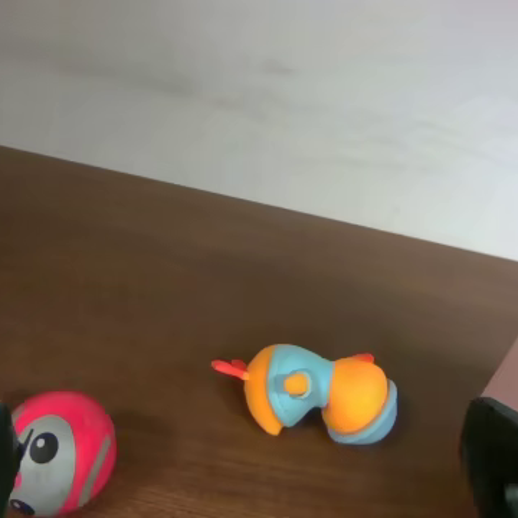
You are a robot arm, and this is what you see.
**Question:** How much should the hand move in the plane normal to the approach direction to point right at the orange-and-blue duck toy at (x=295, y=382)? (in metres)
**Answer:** Shift 0.031 metres right and 0.118 metres down.

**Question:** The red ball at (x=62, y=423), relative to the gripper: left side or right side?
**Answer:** Left for the red ball at (x=62, y=423).

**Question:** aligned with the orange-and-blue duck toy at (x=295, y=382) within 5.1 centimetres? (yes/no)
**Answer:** No.

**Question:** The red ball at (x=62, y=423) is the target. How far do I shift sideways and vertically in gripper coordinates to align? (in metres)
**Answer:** Go 0.084 metres left and 0.092 metres down.

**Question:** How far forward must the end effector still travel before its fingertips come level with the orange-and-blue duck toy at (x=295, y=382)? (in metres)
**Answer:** Looks like 0.150 metres.

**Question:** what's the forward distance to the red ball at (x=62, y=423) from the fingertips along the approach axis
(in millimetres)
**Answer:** The red ball at (x=62, y=423): 90 millimetres.

